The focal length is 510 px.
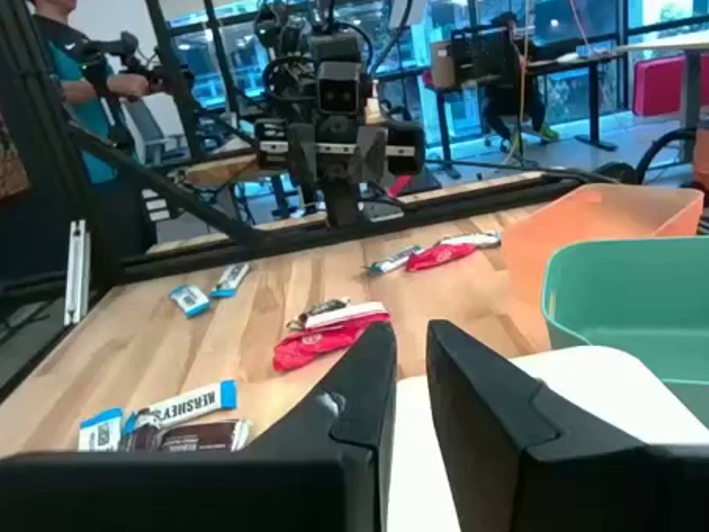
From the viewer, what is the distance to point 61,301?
0.752 metres

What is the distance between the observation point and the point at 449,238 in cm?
66.1

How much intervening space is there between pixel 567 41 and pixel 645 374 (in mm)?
4601

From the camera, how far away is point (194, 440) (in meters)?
0.374

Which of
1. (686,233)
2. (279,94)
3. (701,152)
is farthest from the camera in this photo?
(701,152)

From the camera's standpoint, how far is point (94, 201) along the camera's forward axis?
71.8cm

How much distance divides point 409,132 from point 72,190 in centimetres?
47.0

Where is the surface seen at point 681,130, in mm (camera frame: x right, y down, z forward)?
(2061, -853, 3105)

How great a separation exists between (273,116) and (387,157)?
13.4 cm

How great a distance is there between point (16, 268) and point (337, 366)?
390.2 centimetres

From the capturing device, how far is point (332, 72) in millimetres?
532

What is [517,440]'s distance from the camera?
60 millimetres

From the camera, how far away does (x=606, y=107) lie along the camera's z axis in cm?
445.2

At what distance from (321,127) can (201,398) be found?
0.979 feet

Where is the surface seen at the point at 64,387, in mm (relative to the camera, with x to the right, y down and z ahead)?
(-282, 118, 505)

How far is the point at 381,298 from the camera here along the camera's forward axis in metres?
0.556

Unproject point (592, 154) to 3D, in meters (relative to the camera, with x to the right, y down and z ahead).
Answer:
(1.823, -0.858, 3.819)

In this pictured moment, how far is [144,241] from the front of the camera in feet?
2.995

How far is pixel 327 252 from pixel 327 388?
2.136 ft

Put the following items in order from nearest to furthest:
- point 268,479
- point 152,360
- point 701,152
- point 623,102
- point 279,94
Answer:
point 268,479, point 152,360, point 279,94, point 701,152, point 623,102

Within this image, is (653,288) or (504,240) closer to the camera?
(653,288)

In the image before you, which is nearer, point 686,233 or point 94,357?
point 686,233
